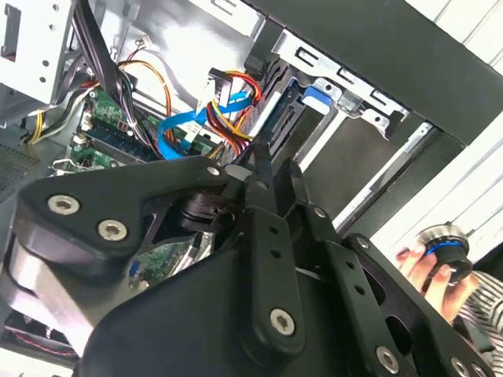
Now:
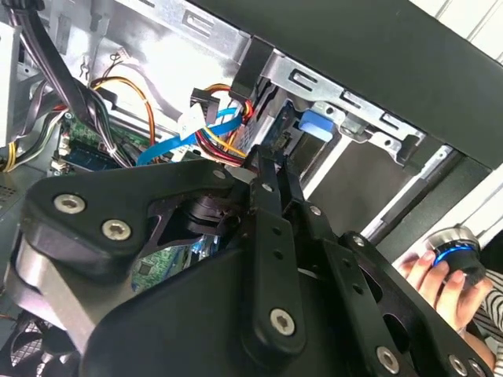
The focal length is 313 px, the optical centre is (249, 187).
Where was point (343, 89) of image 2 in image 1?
[340, 67]
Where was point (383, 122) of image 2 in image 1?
[372, 98]
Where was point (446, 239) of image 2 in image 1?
[437, 234]
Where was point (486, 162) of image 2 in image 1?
[460, 138]
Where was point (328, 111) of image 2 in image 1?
[327, 88]
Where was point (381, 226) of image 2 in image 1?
[369, 195]
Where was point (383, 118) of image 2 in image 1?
[373, 94]
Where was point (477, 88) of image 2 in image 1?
[451, 71]
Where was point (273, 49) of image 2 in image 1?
[283, 29]
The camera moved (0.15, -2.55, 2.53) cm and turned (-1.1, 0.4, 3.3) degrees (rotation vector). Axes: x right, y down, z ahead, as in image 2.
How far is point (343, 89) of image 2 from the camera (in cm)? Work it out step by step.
In image 1: (340, 67)
Lens distortion: small
Corrected for the turn = (340, 67) rotated by (1.1, -0.4, -3.3) degrees = (331, 55)
Parallax in y = 55 − 89 = -34 px
Pixels from centre = 55 − 187 = -132 px
Depth = (focal length × move down − pixels from centre × move ahead) / parallax = (313 × (-2.55) − (-132) × 2.53) / (-34) = (-798.15 − (-333.96)) / (-34) = -464.19 / (-34) = 13.7 cm
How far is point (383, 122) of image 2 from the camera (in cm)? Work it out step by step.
In image 1: (372, 98)
Lens distortion: small
Corrected for the turn = (372, 98) rotated by (1.1, -0.4, -3.3) degrees = (365, 85)
Parallax in y = 85 − 122 = -37 px
Pixels from centre = 85 − 187 = -102 px
Depth = (focal length × move down − pixels from centre × move ahead) / parallax = (313 × (-2.55) − (-102) × 2.53) / (-37) = (-798.15 − (-258.06)) / (-37) = -540.09 / (-37) = 14.6 cm
